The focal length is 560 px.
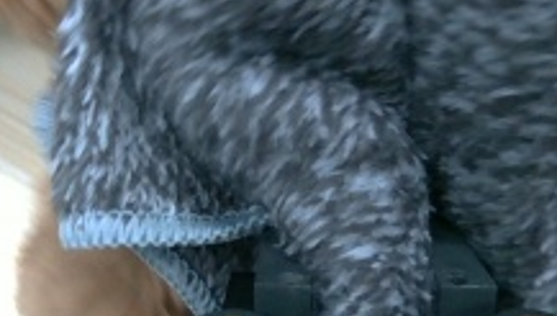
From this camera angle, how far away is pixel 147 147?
0.09m

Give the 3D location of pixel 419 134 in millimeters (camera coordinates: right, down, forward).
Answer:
(22, -3, 86)

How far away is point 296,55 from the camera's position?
83mm

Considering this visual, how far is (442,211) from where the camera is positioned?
9.0 centimetres

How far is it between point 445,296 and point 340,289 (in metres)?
0.01

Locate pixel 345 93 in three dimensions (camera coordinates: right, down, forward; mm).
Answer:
(10, -9, 83)

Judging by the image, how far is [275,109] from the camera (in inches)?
3.23

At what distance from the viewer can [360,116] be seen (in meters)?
0.08

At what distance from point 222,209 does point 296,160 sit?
0.67 inches

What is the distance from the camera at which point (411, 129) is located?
8.6cm

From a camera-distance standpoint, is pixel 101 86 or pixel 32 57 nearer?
pixel 101 86

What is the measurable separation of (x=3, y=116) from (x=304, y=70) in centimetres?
14.2

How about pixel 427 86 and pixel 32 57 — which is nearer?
pixel 427 86

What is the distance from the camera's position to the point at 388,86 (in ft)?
0.28

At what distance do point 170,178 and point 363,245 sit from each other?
0.03 metres

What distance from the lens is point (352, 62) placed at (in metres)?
0.08

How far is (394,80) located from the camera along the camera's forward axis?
0.08 m

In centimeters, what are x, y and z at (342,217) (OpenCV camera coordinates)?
(0.9, 0.8, 7.9)

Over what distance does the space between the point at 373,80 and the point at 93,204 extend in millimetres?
47
